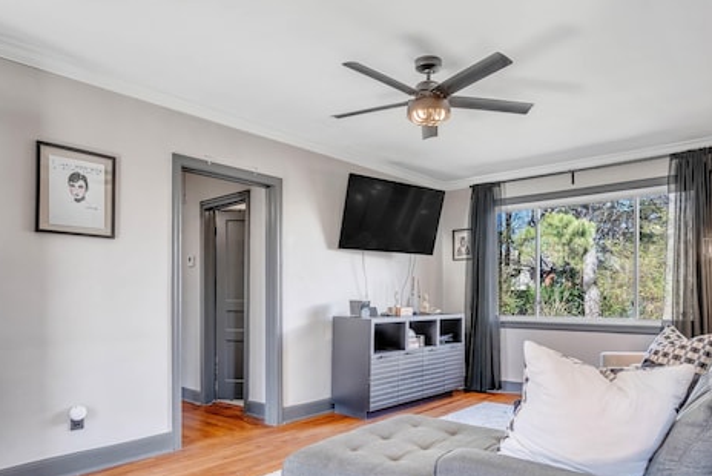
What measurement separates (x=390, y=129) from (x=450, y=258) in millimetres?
2267

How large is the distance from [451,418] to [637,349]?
1878 millimetres

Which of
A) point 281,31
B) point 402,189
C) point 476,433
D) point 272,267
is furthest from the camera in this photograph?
point 402,189

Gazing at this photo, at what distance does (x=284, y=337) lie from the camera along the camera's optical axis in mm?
4377

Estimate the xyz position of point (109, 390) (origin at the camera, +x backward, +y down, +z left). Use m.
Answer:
(-3.33, 0.96, 1.53)

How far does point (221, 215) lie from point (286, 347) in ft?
5.52

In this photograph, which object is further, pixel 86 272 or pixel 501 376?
pixel 501 376

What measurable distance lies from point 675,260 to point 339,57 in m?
3.37

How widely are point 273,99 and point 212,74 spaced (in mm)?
498

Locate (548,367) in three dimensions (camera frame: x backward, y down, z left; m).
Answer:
(-1.47, 0.39, -0.58)

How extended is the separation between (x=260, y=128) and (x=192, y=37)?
141cm

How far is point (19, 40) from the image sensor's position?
9.87ft

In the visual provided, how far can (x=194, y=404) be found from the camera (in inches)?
203

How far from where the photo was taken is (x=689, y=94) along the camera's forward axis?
3.28m

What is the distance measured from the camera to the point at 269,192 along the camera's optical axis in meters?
4.46

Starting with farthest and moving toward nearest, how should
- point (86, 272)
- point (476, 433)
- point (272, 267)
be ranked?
1. point (272, 267)
2. point (86, 272)
3. point (476, 433)

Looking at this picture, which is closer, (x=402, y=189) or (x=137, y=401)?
(x=137, y=401)

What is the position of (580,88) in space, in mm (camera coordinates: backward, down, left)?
(-3278, -990, -1492)

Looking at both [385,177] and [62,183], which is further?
[385,177]

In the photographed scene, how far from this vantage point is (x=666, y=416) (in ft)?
4.26

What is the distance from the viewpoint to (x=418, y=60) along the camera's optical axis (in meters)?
2.93

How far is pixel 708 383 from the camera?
1.50 m

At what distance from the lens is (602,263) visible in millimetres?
4916
